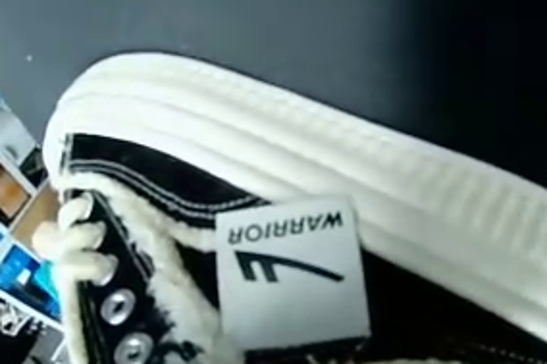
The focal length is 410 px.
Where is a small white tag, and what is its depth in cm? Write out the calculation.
Pixel: (291, 278)
Opposite edges: (218, 283), (361, 264)
Span in pixels = √((361 − 218)² + (283 − 264)²) = 144 px
Real span ≈ 3.5 cm
Depth = focal length × real span ÷ span in pixels = 410 × 3.5 ÷ 144 = 10.0 cm
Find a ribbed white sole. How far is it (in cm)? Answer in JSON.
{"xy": [449, 216], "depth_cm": 9.4}
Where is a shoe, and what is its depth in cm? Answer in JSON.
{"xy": [492, 274], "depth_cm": 8.6}
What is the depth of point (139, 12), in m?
0.120
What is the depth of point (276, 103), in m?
0.117
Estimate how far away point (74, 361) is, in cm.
9.8
